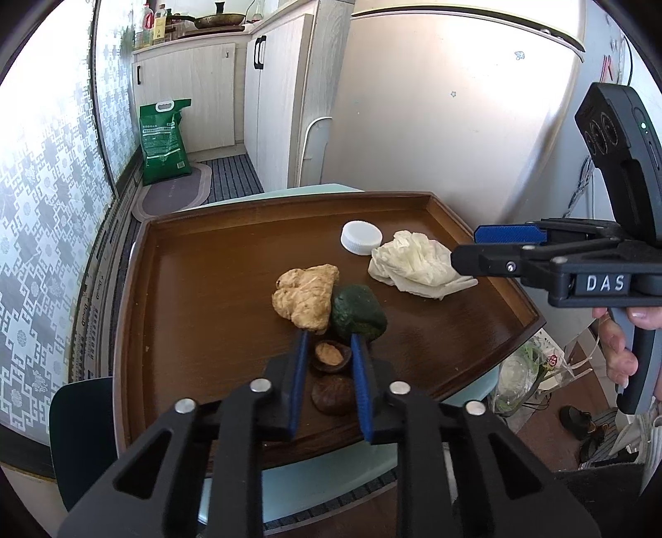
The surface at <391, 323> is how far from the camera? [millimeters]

147 mm.

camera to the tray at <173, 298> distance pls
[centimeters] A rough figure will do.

14 cm or so.

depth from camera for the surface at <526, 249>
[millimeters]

Estimated at 96 mm.

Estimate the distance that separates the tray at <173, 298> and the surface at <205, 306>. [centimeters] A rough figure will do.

2 cm or so.

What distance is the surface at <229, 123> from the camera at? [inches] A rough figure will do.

Close to 43 in.

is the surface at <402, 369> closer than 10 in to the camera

Yep

